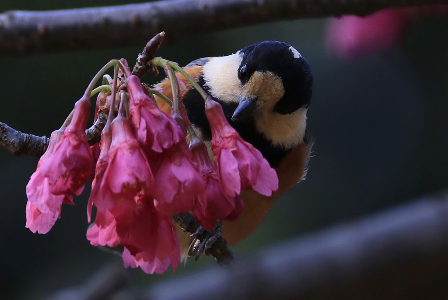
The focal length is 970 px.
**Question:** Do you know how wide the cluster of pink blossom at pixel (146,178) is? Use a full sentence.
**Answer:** Edge to edge, the cluster of pink blossom at pixel (146,178) spans 2.0 inches.

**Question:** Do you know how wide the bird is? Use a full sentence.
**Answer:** Edge to edge, the bird spans 2.2 inches.

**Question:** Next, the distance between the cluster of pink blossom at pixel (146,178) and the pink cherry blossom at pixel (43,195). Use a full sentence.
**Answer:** Taking depth into account, the cluster of pink blossom at pixel (146,178) and the pink cherry blossom at pixel (43,195) are 0.9 inches apart.

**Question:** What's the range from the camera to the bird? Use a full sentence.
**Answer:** The image puts the bird at a depth of 11.2 inches.

